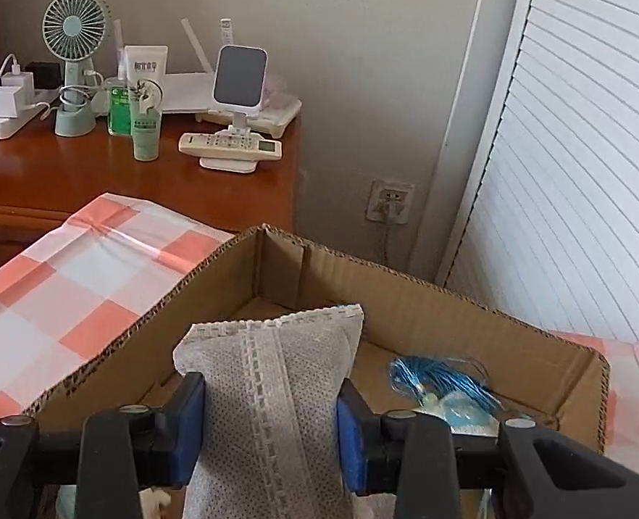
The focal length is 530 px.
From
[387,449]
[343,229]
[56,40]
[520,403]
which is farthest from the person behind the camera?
[343,229]

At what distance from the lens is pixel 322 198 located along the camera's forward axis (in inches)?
41.87

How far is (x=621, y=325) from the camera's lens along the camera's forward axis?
0.497m

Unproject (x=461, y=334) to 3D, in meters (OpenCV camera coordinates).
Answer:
(0.094, 0.049, 0.347)

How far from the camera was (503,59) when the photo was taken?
85.2cm

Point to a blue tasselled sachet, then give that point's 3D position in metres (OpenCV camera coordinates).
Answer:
(440,383), at (0.081, 0.081, 0.344)

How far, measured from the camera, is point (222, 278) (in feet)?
1.134

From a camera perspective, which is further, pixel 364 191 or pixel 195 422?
pixel 364 191

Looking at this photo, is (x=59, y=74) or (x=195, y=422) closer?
(x=195, y=422)

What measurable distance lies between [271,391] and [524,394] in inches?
10.83

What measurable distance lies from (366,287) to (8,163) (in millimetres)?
554

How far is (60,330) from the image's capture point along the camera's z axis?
1.164 feet

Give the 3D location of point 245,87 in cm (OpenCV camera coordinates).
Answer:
(-9.4, -22.5, 67.8)

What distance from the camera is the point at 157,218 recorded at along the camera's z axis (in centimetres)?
48.3

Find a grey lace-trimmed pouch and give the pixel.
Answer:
(269, 404)

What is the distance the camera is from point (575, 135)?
2.057ft

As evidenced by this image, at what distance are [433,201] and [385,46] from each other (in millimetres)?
319

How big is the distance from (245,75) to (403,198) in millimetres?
480

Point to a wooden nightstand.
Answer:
(114,186)

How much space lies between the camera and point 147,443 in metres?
0.093

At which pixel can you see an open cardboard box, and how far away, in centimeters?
[540,346], 32.7 centimeters
